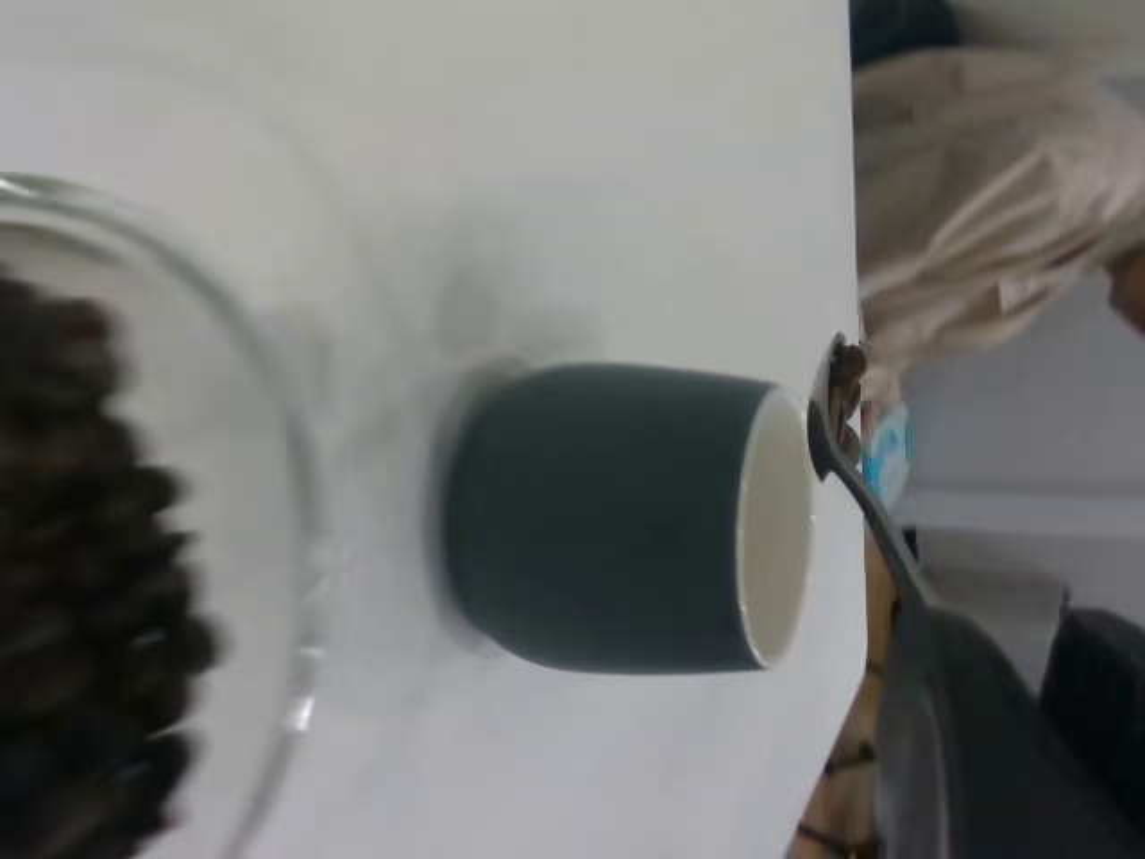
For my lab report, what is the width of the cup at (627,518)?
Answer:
Approximately 11.4 cm.
